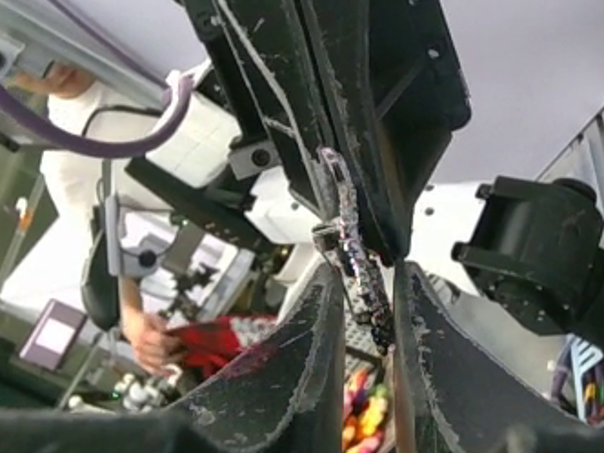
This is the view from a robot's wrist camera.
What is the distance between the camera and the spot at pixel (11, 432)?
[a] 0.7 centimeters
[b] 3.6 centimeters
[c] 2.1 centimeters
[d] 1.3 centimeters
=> [b] 3.6 centimeters
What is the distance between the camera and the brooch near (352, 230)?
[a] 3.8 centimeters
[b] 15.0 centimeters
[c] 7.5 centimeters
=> [b] 15.0 centimeters
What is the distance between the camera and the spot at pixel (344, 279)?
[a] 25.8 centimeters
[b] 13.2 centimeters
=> [b] 13.2 centimeters
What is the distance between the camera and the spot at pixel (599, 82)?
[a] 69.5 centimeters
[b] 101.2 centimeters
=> [a] 69.5 centimeters
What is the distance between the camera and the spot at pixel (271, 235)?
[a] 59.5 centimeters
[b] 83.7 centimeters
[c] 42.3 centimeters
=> [a] 59.5 centimeters
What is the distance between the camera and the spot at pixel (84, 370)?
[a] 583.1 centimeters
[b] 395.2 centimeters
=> [b] 395.2 centimeters
